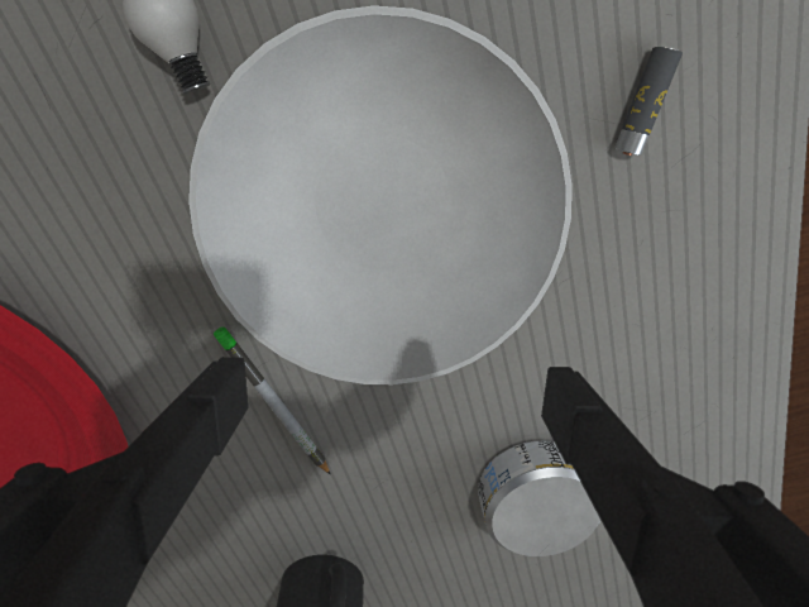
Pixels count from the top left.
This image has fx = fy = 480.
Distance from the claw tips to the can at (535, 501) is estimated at 23 centimetres.
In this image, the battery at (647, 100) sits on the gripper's right.
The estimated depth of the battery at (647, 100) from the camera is 24 centimetres.
